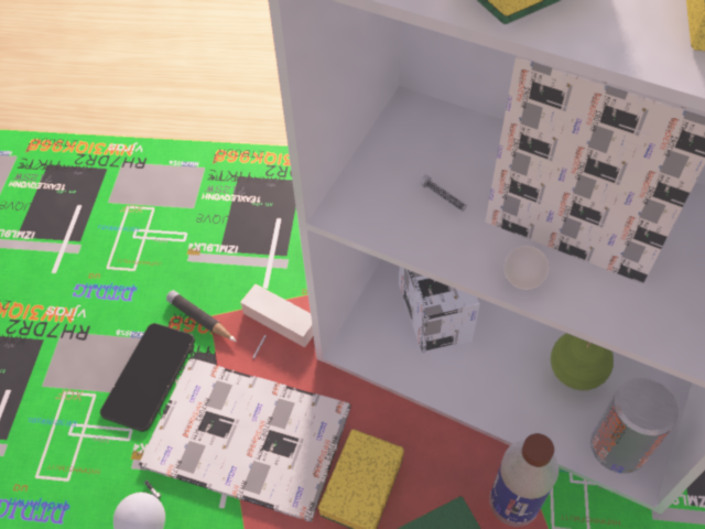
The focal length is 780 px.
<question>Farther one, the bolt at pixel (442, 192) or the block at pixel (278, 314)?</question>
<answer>The block is farther.</answer>
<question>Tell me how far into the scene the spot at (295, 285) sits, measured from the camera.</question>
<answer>Somewhere near 108.2 centimetres.</answer>
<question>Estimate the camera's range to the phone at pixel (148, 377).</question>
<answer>About 99.9 centimetres.</answer>
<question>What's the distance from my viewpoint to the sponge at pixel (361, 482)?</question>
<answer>89.1 centimetres or so.</answer>
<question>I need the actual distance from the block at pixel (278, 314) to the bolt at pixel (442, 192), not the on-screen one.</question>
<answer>Close to 33.6 centimetres.</answer>
